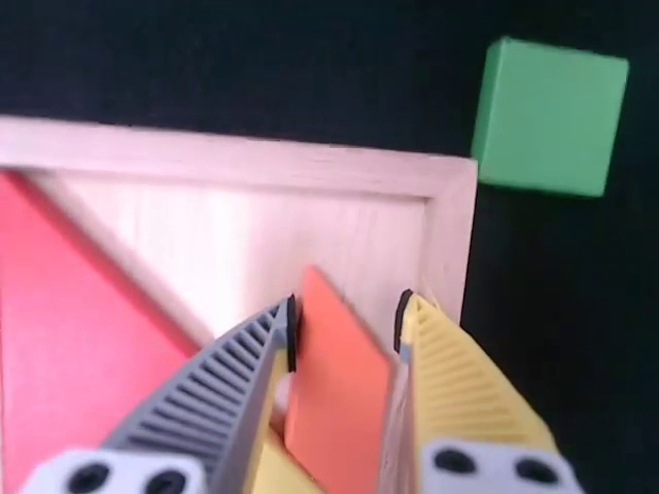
the red triangle near 83,341 observed depth	0.124 meters
the red triangle near 83,341 / the spot at 394,297 distance	0.085 meters
the spot at 71,150 distance to camera	0.117 meters
distance to the spot at 222,292 minus distance to the spot at 505,425	0.046 meters
